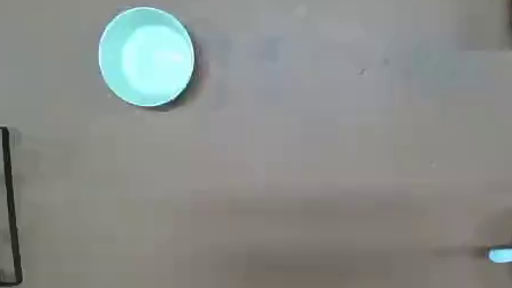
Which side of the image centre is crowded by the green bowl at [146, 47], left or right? left
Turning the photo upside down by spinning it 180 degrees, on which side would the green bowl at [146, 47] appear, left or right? right
